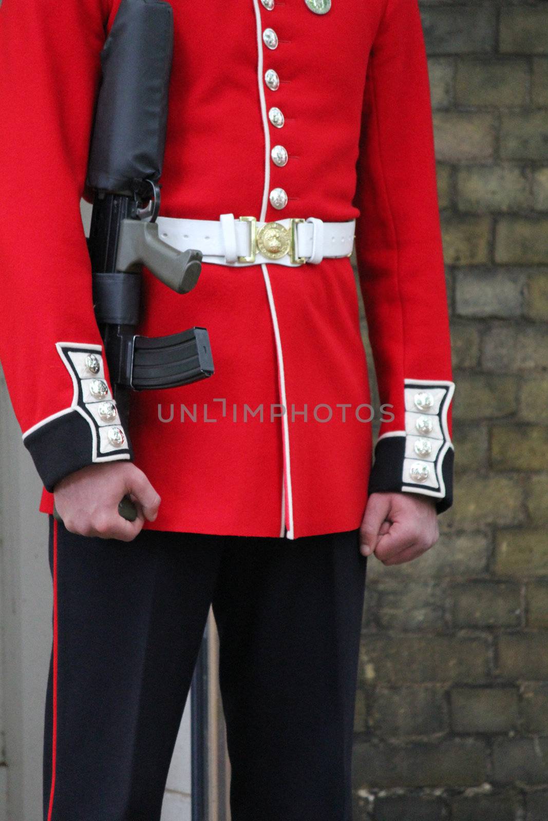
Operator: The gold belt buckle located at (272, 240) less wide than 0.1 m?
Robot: yes
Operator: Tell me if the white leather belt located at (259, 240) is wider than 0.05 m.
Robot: yes
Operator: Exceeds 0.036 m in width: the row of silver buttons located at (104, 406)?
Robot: no
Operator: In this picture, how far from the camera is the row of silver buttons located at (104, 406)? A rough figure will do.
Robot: approximately 2.0 m
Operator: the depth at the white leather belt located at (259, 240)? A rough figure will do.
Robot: approximately 2.2 m
